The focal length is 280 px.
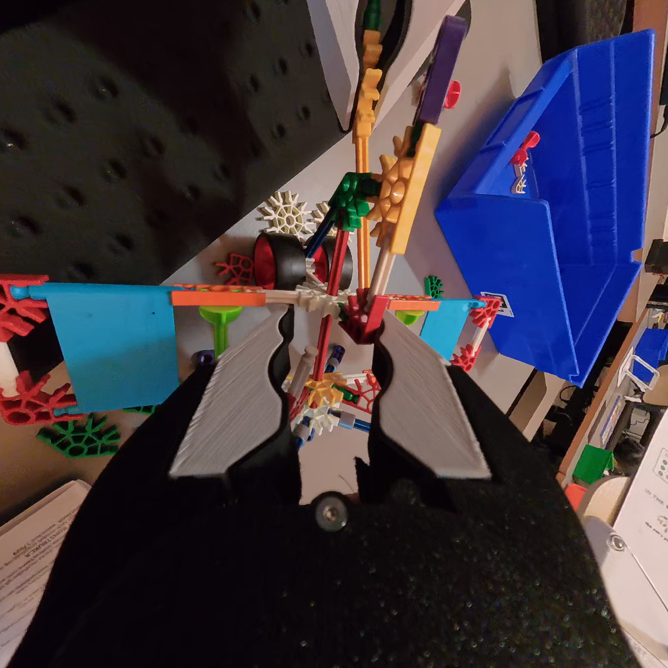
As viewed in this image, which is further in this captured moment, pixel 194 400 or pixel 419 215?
pixel 419 215

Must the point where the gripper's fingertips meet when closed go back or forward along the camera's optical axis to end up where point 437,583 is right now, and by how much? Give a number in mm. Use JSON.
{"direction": "back", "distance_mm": 109}

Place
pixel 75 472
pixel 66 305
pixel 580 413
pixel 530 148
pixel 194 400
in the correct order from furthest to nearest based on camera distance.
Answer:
pixel 580 413
pixel 530 148
pixel 75 472
pixel 66 305
pixel 194 400

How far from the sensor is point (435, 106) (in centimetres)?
8.1

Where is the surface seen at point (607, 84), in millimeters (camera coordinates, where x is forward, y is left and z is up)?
(273, -266, 243)

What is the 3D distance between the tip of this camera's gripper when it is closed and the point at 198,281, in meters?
0.091

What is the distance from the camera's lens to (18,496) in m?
0.148

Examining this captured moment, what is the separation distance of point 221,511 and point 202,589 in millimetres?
11

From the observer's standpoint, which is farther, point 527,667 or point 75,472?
point 75,472

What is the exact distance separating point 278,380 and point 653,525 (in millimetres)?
376

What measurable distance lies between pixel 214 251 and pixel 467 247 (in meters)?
0.242

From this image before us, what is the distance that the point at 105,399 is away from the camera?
0.119 meters

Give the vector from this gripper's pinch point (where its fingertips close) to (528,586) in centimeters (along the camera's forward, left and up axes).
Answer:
(-10.9, -2.9, -5.4)

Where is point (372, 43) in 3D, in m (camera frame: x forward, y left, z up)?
(0.105, -0.014, 0.109)

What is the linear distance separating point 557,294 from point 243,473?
0.988 feet

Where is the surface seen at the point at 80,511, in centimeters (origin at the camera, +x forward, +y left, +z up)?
(5.4, 4.9, -3.5)

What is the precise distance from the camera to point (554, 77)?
10.29 inches

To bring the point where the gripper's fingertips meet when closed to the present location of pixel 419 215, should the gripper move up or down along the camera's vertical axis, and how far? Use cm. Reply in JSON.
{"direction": "up", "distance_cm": 10.0}

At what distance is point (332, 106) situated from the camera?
18.1 cm

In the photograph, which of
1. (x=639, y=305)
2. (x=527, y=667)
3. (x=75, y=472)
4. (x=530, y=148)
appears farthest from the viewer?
(x=639, y=305)

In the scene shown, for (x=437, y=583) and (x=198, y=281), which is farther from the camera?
(x=198, y=281)

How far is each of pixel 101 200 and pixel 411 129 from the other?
0.137 m

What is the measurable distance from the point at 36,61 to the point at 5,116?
0.025m

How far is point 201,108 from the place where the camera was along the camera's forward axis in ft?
0.466

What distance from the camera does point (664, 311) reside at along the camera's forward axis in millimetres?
1963

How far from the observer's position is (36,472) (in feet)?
0.494

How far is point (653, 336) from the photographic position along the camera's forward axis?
1741 millimetres
